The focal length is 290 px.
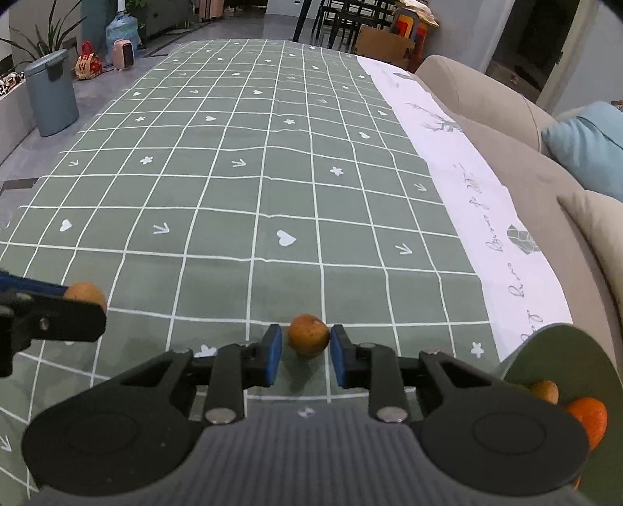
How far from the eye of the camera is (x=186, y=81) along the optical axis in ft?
1.26

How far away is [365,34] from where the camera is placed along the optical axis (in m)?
1.72

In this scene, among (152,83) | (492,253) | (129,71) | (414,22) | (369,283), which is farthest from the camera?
(414,22)

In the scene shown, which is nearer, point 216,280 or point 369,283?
point 216,280

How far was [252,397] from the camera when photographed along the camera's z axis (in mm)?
150

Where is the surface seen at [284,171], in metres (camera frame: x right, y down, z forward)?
(-0.022, -0.086, 0.269)

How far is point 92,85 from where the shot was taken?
1.25 meters

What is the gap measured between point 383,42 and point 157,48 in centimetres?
192.7

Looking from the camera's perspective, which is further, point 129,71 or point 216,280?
point 129,71

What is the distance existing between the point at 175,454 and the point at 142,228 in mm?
202

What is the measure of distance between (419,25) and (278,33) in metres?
1.55

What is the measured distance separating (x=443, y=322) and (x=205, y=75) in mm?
508

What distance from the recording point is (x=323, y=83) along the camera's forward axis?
0.45m

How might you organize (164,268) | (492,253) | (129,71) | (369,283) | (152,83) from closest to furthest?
1. (164,268)
2. (369,283)
3. (492,253)
4. (152,83)
5. (129,71)

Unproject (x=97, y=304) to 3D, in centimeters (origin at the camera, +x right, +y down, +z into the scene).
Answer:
(-9.6, 1.9, 10.6)

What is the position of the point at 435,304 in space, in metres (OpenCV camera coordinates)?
(0.099, 0.033, 0.210)

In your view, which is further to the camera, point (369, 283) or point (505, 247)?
point (505, 247)

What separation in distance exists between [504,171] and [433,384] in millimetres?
485

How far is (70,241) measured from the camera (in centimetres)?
18.1

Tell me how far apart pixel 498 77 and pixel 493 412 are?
3.56 meters

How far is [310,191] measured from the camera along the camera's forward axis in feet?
0.85

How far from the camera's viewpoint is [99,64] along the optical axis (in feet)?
4.27

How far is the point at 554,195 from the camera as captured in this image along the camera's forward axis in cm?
39.5
